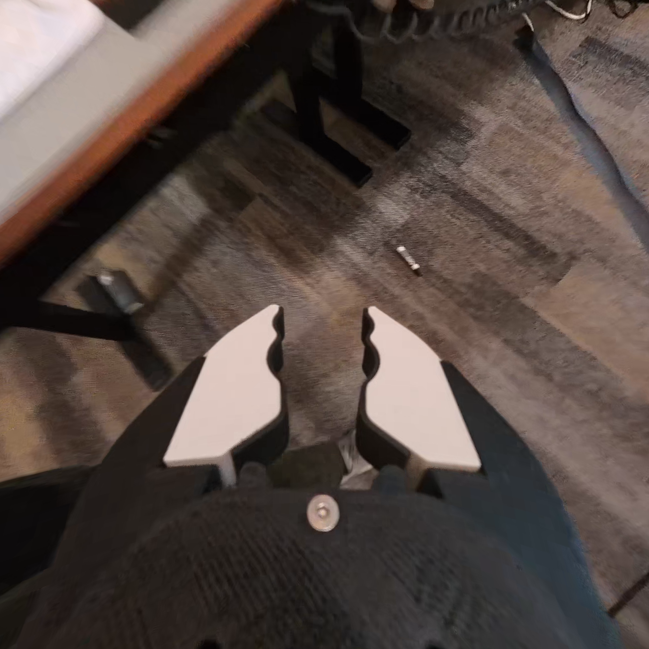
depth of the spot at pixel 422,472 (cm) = 6
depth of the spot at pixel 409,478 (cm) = 7
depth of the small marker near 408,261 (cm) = 93
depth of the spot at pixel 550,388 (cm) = 81
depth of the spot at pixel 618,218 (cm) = 87
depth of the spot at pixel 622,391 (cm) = 78
